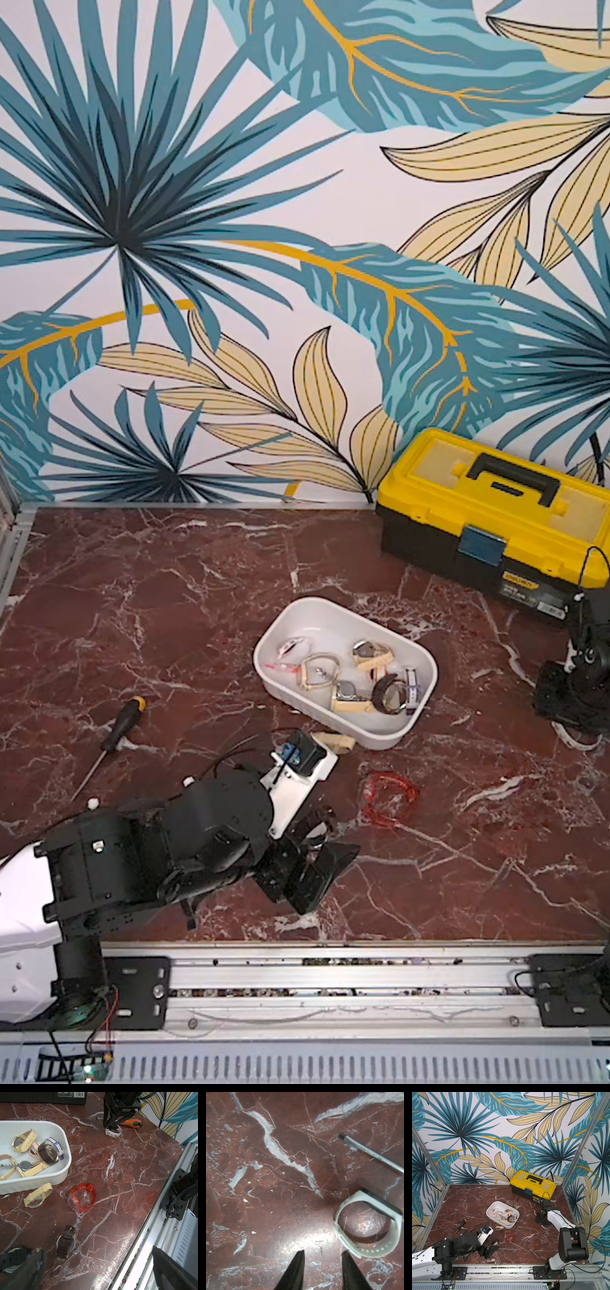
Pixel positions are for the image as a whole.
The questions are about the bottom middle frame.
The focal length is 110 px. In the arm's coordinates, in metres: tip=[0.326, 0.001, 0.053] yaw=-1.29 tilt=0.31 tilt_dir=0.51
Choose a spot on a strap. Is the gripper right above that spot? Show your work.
Strap: pixel (373, 1251)
Spot straight below the gripper: (325, 1231)
Offset right in the image ≈ 0.058 m
Offset up in the image ≈ -0.022 m
Image right, in the arm's axes = (cos(yaw), sin(yaw)) = (cos(-1.29), sin(-1.29)) = (0.277, -0.961)
Image up, in the arm's axes = (-sin(yaw), cos(yaw)) = (0.961, 0.277)
Move = offset right × image right + offset up × image up = 0.058 × (0.277, -0.961) + (-0.022) × (0.961, 0.277) = (-0.005, -0.062) m
Target = tip + move = (0.326, 0.001) + (-0.005, -0.062) = (0.321, -0.061) m
Length of the move = √((-0.005)² + (-0.062)²) = 0.062 m
Lined up (within 0.02 m)? 0.062 ≥ 0.02, so no
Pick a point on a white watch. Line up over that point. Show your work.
White watch: pixel (396, 1227)
Spot straight below the gripper: (325, 1231)
Offset right in the image ≈ 0.080 m
Offset up in the image ≈ 0.009 m
Image right, in the arm's axes = (cos(yaw), sin(yaw)) = (cos(-1.29), sin(-1.29)) = (0.277, -0.961)
Image up, in the arm's axes = (-sin(yaw), cos(yaw)) = (0.961, 0.277)
Move = offset right × image right + offset up × image up = 0.080 × (0.277, -0.961) + 0.009 × (0.961, 0.277) = (0.031, -0.074) m
Target = tip + move = (0.326, 0.001) + (0.031, -0.074) = (0.357, -0.073) m
Length of the move = √(0.031² + (-0.074)²) = 0.080 m
Lined up to begin with (within 0.02 m)? 0.080 ≥ 0.02, so no
